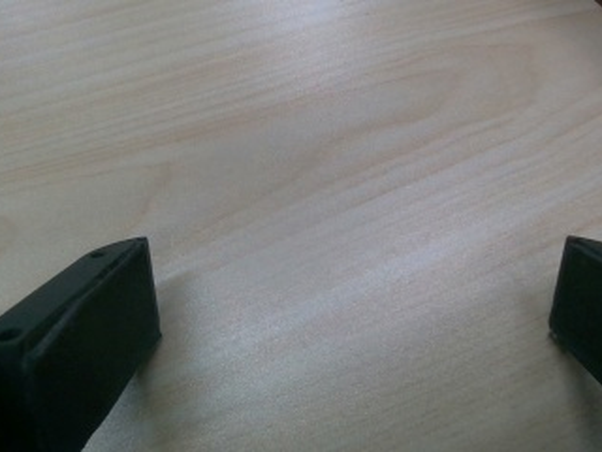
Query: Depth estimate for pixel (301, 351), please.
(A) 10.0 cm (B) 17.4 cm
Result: (A) 10.0 cm
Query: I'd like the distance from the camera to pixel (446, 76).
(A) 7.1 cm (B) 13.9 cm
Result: (B) 13.9 cm
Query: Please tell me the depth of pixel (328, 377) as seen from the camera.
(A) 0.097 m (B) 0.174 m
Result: (A) 0.097 m
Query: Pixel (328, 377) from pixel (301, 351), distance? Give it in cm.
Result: 0.9 cm
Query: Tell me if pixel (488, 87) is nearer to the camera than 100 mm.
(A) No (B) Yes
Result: (A) No
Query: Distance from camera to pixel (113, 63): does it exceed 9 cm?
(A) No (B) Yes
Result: (B) Yes
